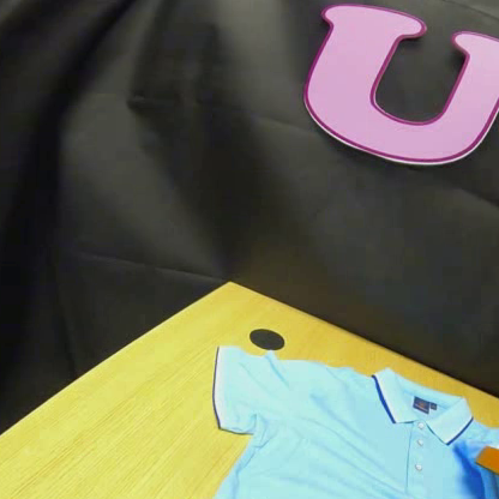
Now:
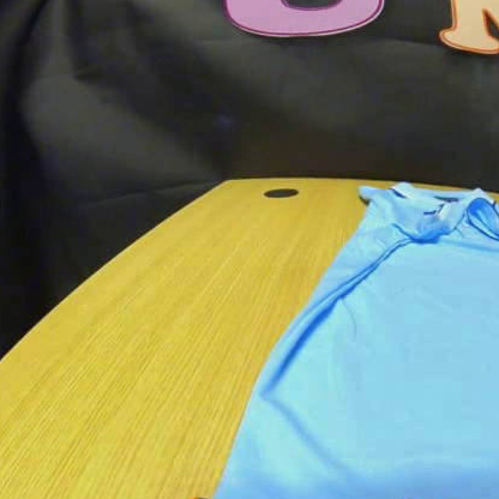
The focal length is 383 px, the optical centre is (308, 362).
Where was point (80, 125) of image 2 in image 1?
[106, 161]
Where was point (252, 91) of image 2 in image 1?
[289, 198]
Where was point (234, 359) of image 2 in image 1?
out of view
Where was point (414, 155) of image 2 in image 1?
[425, 330]
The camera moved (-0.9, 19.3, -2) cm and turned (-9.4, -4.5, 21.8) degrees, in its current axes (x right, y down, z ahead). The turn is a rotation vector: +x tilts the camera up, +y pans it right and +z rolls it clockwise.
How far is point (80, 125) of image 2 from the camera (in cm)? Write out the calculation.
In image 1: (106, 161)
Lens distortion: too large to triangulate
Depth by eye ≈ 49.9 cm
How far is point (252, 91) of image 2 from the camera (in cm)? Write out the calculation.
In image 1: (289, 198)
Lens distortion: too large to triangulate
Depth by eye ≈ 49.7 cm
